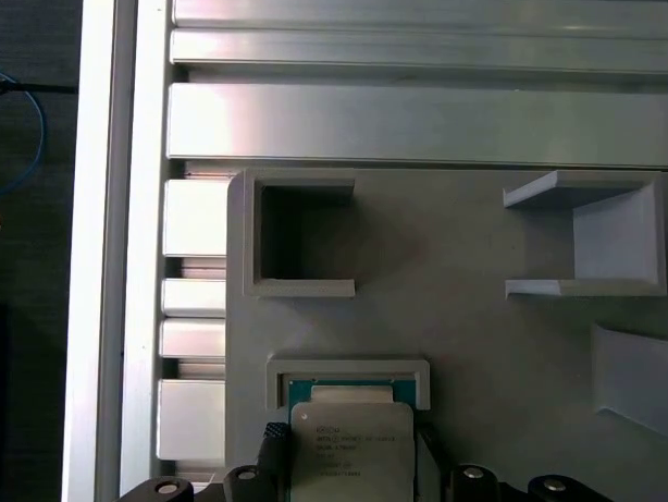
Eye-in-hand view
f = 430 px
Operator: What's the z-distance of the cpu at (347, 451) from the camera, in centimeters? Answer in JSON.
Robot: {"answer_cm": 13.9}
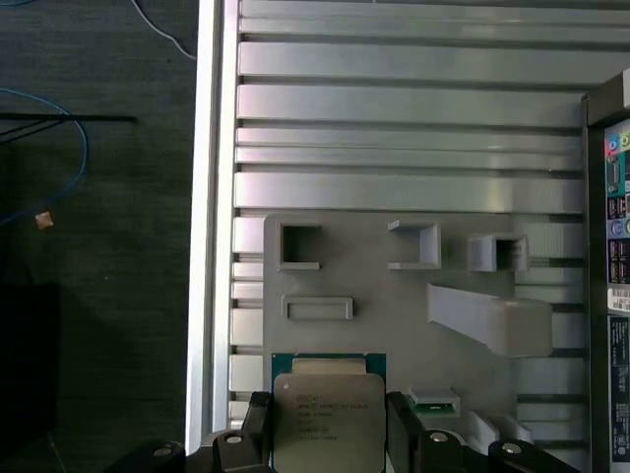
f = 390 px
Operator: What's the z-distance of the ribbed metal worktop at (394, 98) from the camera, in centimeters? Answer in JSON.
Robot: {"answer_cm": 34.8}
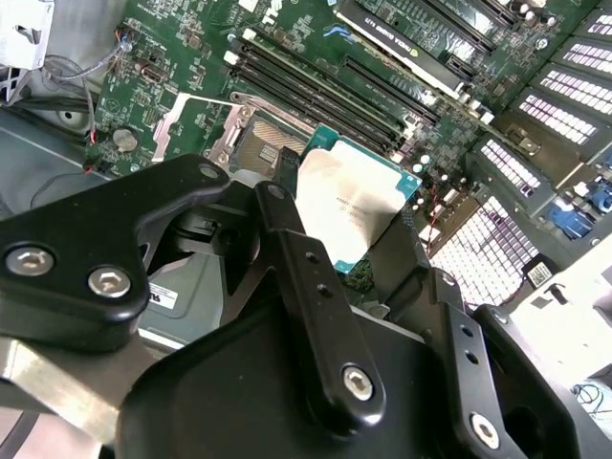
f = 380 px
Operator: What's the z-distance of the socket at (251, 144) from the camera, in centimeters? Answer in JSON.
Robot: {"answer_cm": 31.9}
